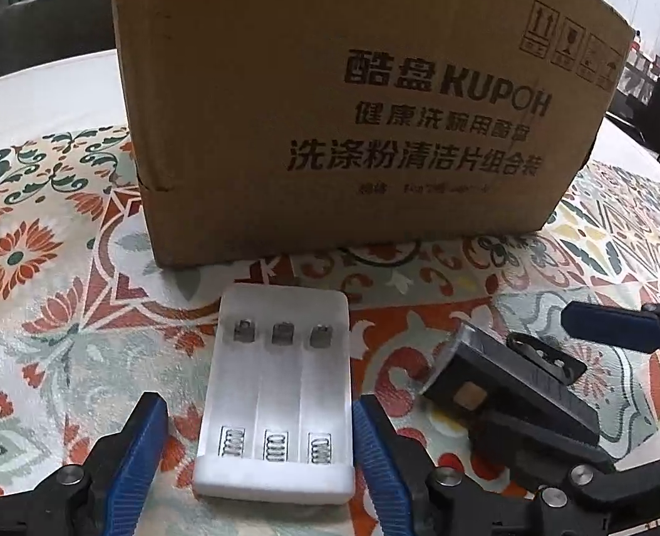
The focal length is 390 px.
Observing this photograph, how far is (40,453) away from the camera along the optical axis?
0.089 meters

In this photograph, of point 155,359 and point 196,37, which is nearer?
point 196,37

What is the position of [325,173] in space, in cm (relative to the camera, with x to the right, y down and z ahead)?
(-0.1, -3.5, 14.0)

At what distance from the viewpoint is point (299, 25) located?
94 millimetres

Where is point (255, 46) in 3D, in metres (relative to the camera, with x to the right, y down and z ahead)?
(-0.018, -0.063, 0.095)

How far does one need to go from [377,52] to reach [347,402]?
4.38 inches

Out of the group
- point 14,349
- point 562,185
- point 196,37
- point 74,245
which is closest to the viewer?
point 196,37

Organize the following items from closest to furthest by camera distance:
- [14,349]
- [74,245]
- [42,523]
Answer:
1. [42,523]
2. [14,349]
3. [74,245]

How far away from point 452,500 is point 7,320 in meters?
0.172

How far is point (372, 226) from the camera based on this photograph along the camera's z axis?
0.172 m

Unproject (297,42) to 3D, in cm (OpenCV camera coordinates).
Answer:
(-0.6, -6.6, 9.8)

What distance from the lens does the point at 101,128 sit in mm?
239

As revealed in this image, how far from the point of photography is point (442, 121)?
13.7cm

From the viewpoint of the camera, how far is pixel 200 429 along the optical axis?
0.111 m

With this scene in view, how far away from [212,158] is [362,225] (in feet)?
0.245

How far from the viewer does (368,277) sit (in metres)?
0.171

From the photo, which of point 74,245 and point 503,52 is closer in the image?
point 503,52

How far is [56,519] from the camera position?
47 mm

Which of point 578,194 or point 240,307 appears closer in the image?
point 240,307

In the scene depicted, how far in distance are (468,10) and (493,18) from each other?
1.2cm

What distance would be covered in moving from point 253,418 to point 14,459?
8.6cm

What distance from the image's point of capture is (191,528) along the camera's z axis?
8.8 cm

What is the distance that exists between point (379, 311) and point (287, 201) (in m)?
0.058
